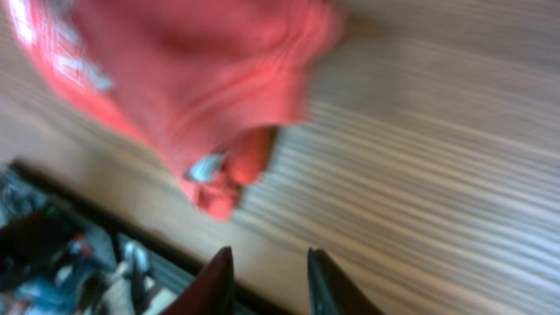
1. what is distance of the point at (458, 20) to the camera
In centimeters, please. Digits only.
13.0
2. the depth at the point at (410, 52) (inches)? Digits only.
5.7
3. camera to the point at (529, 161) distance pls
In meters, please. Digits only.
0.141
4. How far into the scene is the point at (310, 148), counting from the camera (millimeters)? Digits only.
195
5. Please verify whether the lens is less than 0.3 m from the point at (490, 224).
yes
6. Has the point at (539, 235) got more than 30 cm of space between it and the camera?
no
